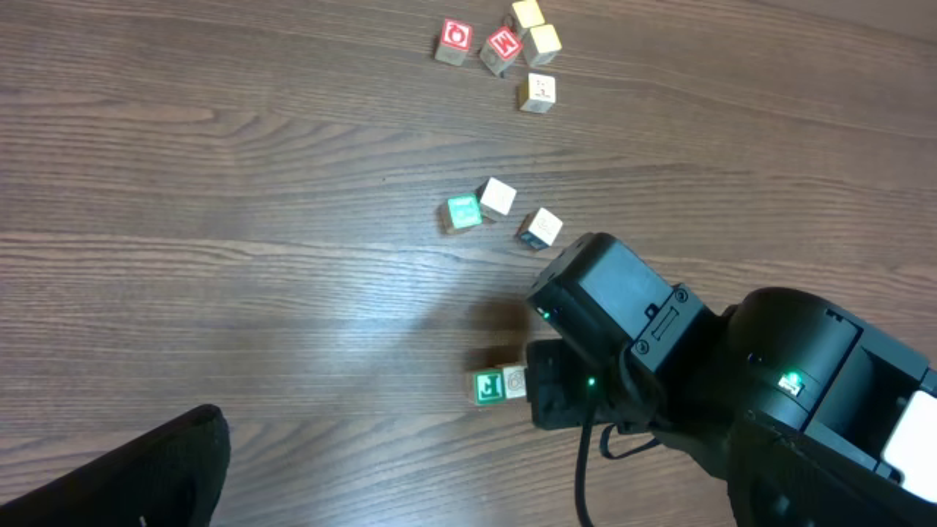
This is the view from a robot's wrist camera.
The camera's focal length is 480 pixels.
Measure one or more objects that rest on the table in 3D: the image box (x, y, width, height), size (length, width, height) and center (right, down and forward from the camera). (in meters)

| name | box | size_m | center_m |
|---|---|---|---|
| green letter cube | [442, 195, 41, 39] | [0.035, 0.032, 0.031] | [-0.009, -0.047, 0.476] |
| white cube | [477, 177, 40, 44] | [0.035, 0.034, 0.031] | [0.023, -0.063, 0.489] |
| white cube | [435, 19, 38, 47] | [0.031, 0.031, 0.032] | [-0.017, -0.230, 0.501] |
| white cube | [480, 26, 43, 50] | [0.035, 0.034, 0.033] | [0.034, -0.227, 0.516] |
| white cube | [518, 73, 38, 40] | [0.033, 0.032, 0.032] | [0.072, -0.184, 0.521] |
| yellow cube | [523, 25, 39, 42] | [0.036, 0.033, 0.032] | [0.079, -0.240, 0.532] |

